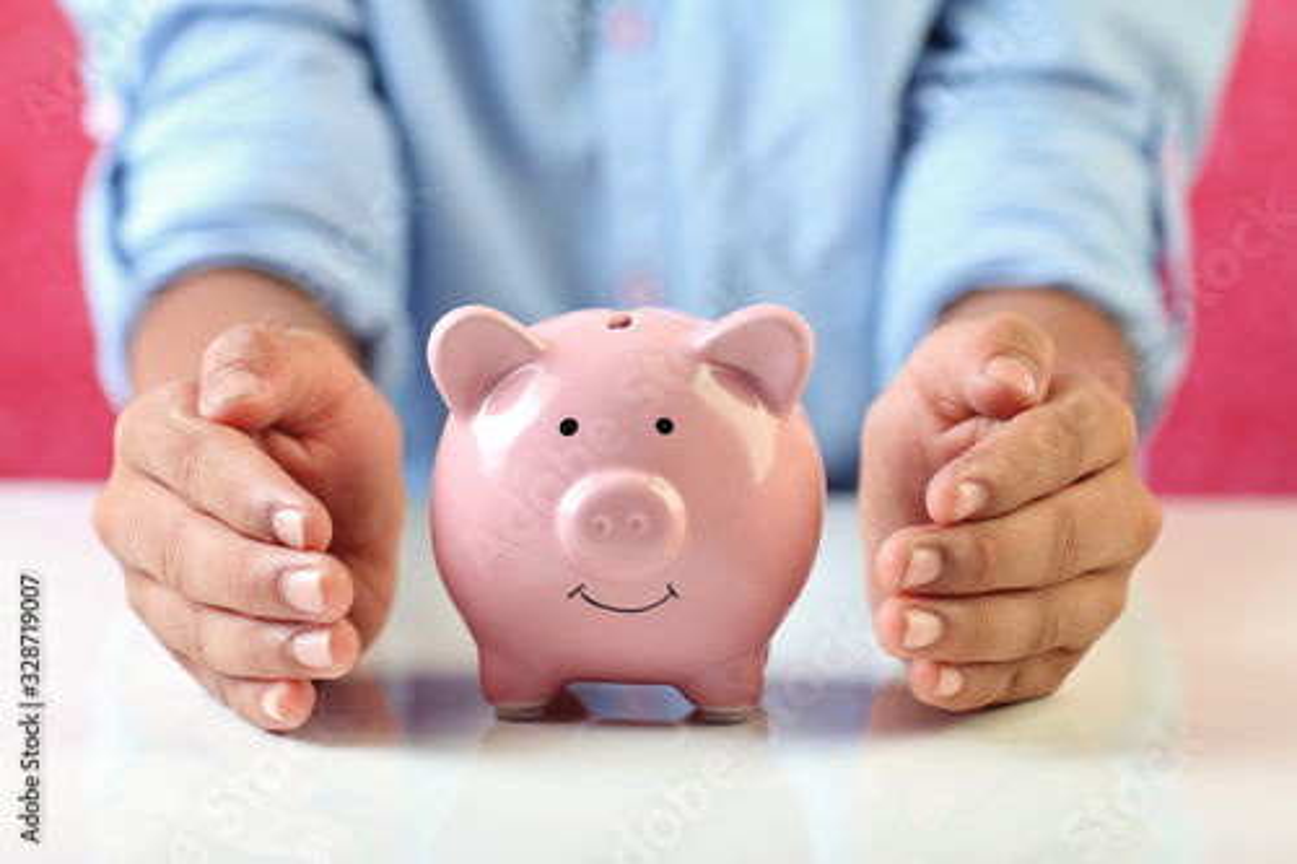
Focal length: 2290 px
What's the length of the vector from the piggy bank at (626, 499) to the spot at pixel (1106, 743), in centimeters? Estimated: 13.9 cm.
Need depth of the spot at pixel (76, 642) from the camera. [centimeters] It's roughly 65.5 cm from the lens.
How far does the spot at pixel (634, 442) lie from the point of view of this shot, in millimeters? Depth: 549 mm.
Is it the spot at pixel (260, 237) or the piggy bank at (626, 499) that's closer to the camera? I'd say the piggy bank at (626, 499).
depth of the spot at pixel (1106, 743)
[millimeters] 573 mm.
